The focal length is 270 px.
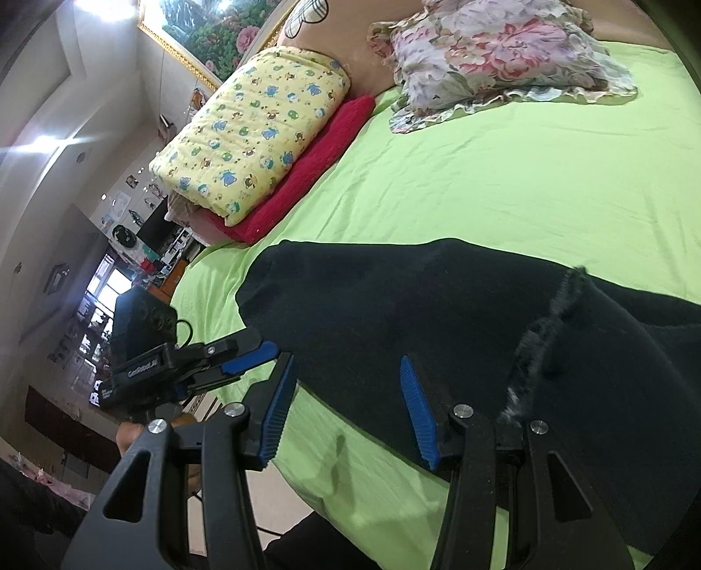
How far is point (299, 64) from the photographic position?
19.25 inches

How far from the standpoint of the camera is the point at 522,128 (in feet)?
0.764

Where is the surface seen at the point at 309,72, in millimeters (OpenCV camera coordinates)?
(-101, -538, 494)

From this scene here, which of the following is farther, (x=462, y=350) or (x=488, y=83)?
(x=488, y=83)

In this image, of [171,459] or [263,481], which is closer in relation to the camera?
[171,459]

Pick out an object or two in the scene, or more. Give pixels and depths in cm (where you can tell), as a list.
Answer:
- red blanket (316, 171): 51.8 cm
- flowered pillow (504, 57)
- yellow printed quilt (254, 140): 48.1 cm

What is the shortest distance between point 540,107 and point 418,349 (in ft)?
1.148

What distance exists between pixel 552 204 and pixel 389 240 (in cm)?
16.8

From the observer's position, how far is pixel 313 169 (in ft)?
1.696

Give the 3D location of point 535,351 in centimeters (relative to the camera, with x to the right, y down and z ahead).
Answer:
(10.6, 3.4, 12.5)

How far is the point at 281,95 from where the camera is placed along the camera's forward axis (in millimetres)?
490

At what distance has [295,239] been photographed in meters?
0.419

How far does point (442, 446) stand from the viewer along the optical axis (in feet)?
0.209

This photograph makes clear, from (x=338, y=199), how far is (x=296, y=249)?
14.8 cm

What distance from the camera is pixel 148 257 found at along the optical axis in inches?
78.34

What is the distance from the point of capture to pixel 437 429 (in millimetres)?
69

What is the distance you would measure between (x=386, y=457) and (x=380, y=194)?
29.9cm

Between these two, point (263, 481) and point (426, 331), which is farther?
point (263, 481)
